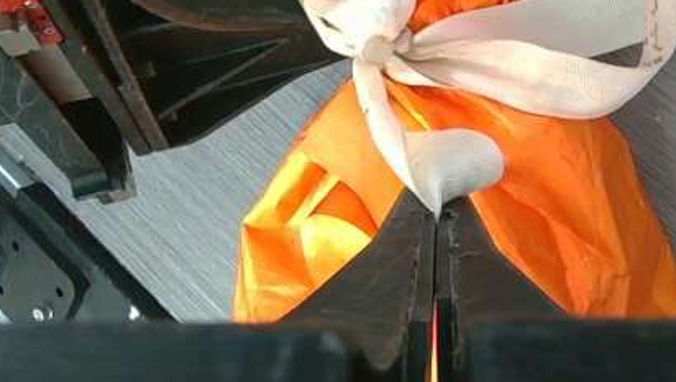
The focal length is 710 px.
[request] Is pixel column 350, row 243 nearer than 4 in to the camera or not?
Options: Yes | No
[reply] No
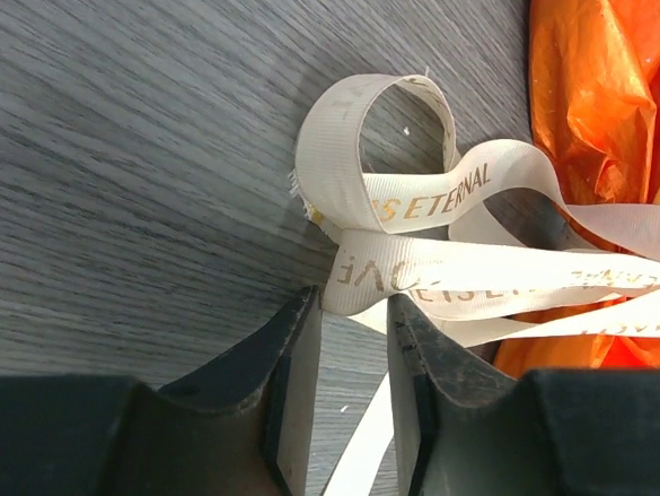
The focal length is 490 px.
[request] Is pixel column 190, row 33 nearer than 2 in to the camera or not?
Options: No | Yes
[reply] No
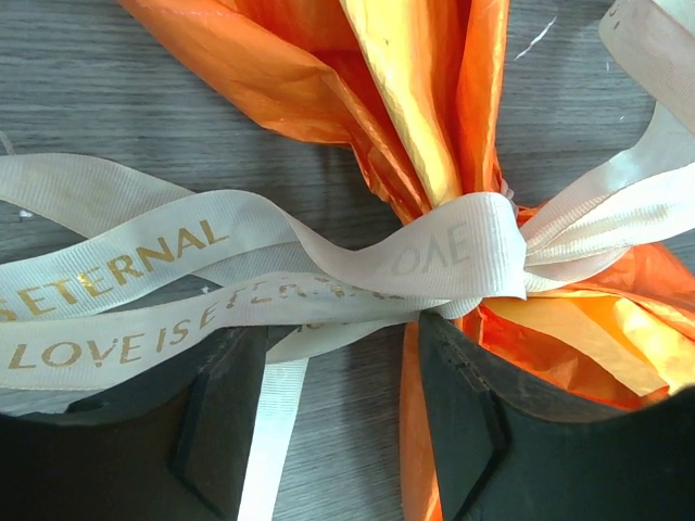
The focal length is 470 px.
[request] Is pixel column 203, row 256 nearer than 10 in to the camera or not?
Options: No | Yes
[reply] Yes
